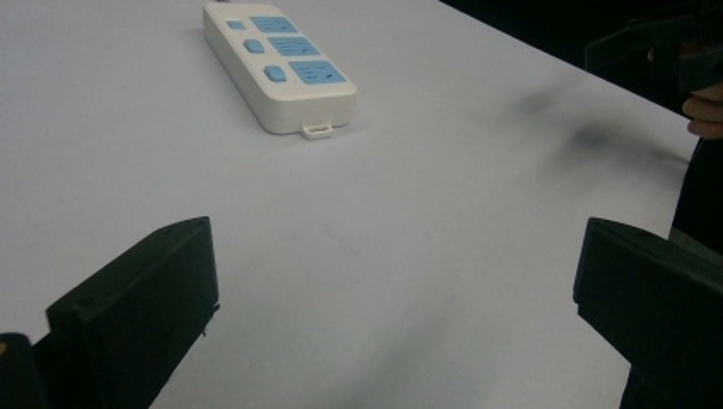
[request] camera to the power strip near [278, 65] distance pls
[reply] Somewhere near 26.4 centimetres.
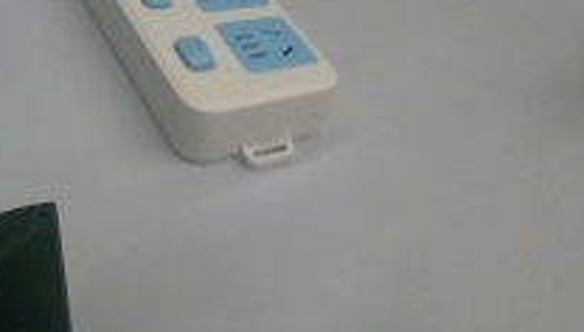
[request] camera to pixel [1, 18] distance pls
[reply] Somewhere near 27.5 centimetres.
